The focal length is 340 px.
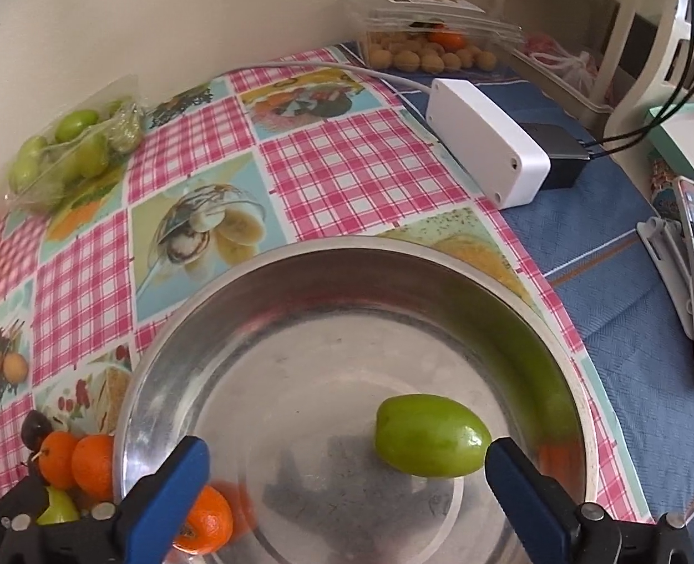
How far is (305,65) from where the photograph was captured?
34.7 centimetres

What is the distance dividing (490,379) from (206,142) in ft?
0.980

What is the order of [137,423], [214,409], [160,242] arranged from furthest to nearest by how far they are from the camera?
1. [160,242]
2. [214,409]
3. [137,423]

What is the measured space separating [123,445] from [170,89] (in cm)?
41.3

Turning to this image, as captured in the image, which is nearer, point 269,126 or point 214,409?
point 214,409

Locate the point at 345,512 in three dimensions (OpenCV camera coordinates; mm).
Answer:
(0, 111, 138)

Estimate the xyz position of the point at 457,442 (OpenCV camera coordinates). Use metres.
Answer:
(0.046, 0.064, 0.123)

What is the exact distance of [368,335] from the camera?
18.1 centimetres

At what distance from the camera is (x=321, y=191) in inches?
9.39

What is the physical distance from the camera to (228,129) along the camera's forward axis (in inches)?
11.29

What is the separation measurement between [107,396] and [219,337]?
0.327ft

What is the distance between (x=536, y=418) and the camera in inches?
5.71

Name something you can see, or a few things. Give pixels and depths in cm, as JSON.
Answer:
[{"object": "green fruit", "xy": [430, 436], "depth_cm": 12.6}, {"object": "white box", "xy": [488, 141], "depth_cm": 20.7}, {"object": "steel bowl", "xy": [316, 305], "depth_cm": 18.5}, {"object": "walnut container", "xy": [427, 55], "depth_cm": 31.8}, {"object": "small orange", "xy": [206, 521], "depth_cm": 11.3}]

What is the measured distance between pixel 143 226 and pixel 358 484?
0.244 metres

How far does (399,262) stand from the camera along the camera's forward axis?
0.563 feet

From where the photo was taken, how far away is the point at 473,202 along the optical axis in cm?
22.6

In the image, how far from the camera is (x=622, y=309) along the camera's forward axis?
18.2 cm

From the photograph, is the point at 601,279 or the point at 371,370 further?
the point at 601,279
